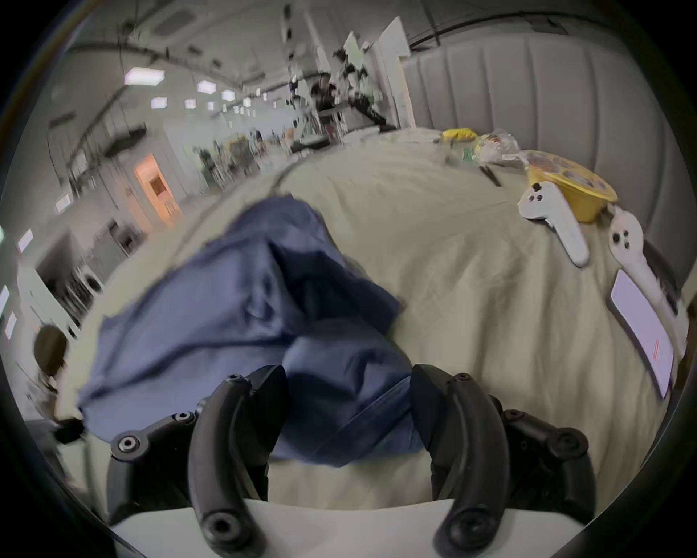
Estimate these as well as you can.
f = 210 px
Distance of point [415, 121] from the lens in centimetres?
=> The camera is 70.7 centimetres from point [415, 121].
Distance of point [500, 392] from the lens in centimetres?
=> The camera is 8.4 centimetres from point [500, 392].
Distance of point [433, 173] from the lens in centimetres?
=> The camera is 26.8 centimetres from point [433, 173].
